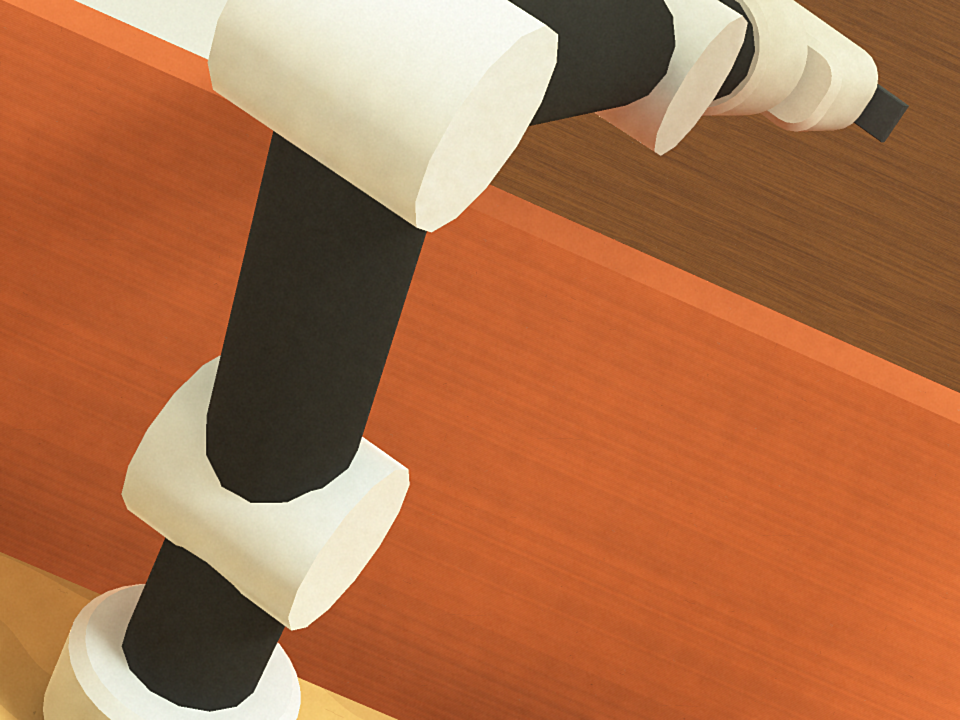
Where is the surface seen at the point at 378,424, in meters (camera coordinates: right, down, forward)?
(-0.034, 0.021, 0.759)

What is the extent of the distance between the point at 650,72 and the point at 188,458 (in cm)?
21.3

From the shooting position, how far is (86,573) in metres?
0.81

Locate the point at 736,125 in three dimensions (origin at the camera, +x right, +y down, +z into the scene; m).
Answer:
(0.385, -0.352, 3.436)

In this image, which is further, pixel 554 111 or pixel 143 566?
pixel 143 566

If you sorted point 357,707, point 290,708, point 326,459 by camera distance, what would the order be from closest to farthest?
point 326,459, point 290,708, point 357,707

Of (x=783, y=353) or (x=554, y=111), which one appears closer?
(x=554, y=111)

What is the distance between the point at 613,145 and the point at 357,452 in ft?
8.50

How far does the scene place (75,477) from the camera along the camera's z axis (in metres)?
0.79

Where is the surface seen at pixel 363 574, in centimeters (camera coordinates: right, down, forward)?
(-4.0, 7.4, 79.0)

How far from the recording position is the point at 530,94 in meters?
0.55

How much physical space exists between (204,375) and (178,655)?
0.09 meters

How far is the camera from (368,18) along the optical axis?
0.52 m

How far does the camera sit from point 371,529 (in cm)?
66.6

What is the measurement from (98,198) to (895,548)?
28.4cm

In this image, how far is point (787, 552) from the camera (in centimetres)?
76.1

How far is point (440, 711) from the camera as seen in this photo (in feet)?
2.68

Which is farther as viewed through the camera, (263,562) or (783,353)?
(783,353)

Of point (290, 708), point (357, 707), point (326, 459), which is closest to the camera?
point (326, 459)

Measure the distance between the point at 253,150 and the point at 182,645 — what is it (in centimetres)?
15.6

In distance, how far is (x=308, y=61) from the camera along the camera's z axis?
52.2 cm

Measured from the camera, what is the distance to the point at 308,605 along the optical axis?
656 mm

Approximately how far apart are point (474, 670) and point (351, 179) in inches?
12.14
